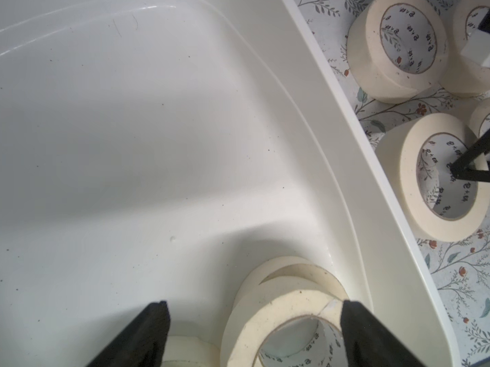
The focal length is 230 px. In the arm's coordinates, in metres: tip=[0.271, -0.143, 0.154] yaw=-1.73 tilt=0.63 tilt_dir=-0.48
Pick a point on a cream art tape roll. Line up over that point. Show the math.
Cream art tape roll: pixel (396, 36)
Going straight down, the gripper lands at: (221, 256)
Offset right in the picture ~ 0.231 m
Offset up in the picture ~ 0.261 m
Picture right, in the arm's axes = (cos(yaw), sin(yaw)) = (cos(-1.73), sin(-1.73)) = (-0.159, -0.987)
Picture up, in the arm's axes = (-sin(yaw), cos(yaw)) = (0.987, -0.159)
Move = offset right * picture right + offset up * picture up = 0.231 * (-0.159, -0.987) + 0.261 * (0.987, -0.159) = (0.221, -0.269) m
Target = tip + move = (0.271, -0.143) + (0.221, -0.269) = (0.492, -0.412) m
Distance to move = sqrt(0.221**2 + (-0.269)**2) = 0.348 m
Lined up before the move (within 0.02 m)? 0.348 >= 0.02, so no
